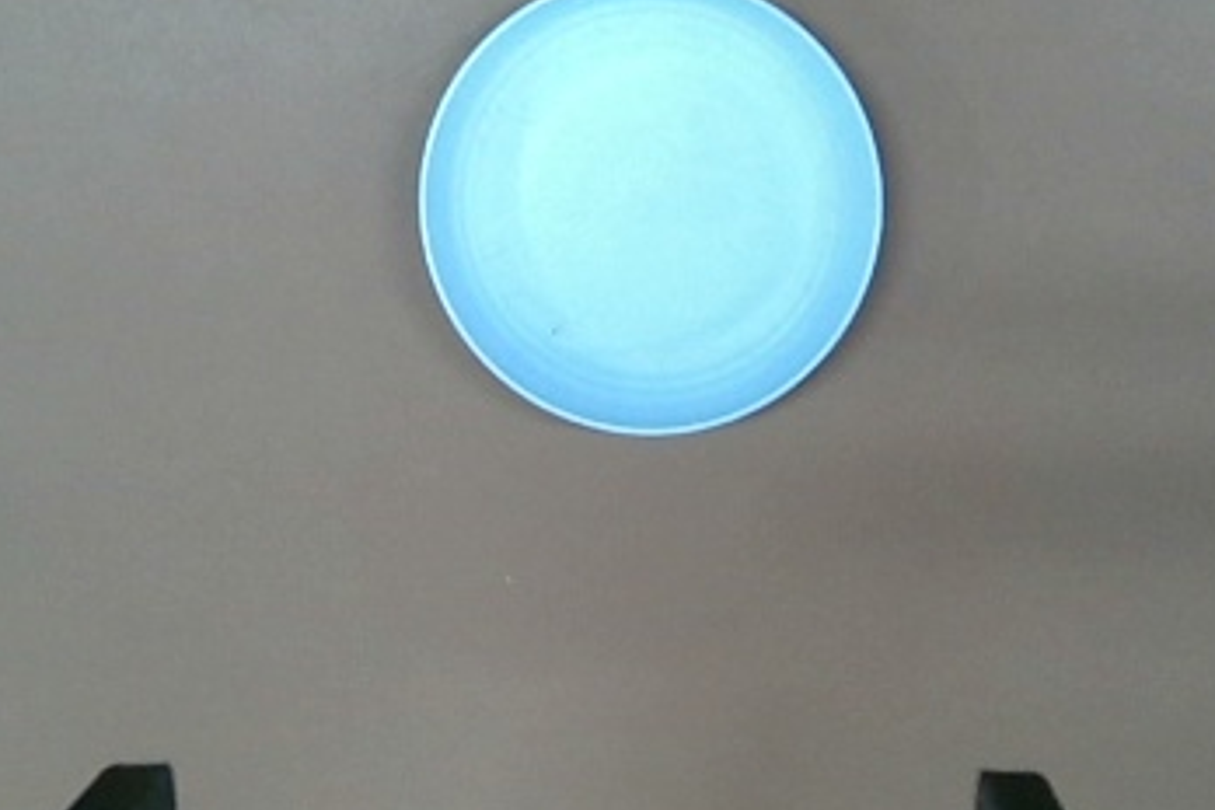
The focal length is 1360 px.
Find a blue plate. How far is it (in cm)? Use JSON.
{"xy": [654, 176], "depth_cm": 59.7}
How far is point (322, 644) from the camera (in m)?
0.646
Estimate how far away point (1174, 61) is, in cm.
58.5
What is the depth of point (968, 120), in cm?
59.3
